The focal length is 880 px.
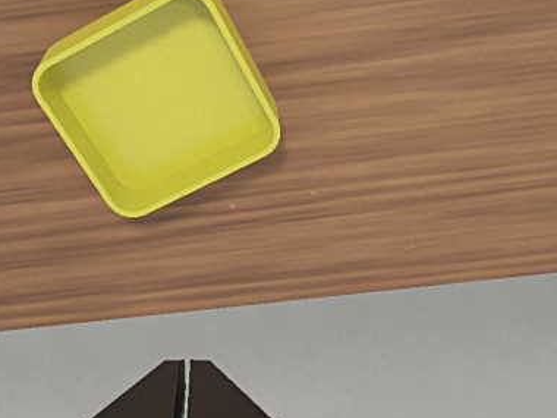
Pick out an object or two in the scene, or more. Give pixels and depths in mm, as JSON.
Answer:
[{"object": "tray", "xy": [159, 97], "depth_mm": 441}]

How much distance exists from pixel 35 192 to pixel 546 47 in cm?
27.1

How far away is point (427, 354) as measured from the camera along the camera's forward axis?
1.62 m

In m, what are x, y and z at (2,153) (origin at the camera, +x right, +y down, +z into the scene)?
(-0.144, -0.029, 0.454)

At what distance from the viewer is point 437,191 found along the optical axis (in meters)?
0.48

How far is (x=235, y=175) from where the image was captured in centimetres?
46.7

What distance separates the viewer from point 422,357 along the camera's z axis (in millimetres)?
1620

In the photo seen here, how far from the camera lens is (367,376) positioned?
163.4cm

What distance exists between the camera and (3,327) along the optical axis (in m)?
0.51

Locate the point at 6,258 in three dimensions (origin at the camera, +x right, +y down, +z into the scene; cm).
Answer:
(-15.2, 2.8, 48.3)

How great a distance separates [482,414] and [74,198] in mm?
1378

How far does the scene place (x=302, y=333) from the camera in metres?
1.58

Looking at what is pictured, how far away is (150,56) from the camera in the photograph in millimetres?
431

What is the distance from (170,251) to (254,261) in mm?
47
